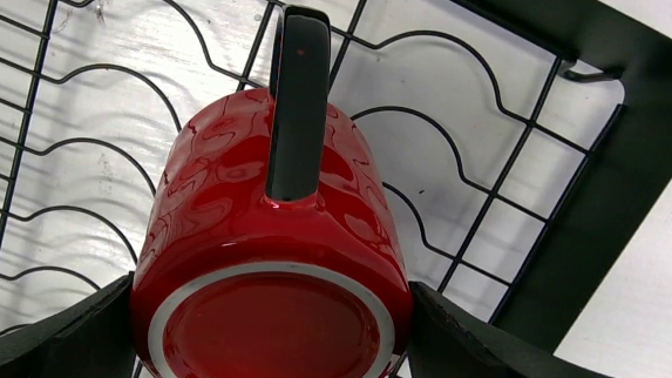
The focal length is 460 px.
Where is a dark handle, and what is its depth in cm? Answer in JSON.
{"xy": [299, 114], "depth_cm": 11.2}
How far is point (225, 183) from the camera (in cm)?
12.3
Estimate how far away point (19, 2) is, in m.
0.212
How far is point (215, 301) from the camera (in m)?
0.118
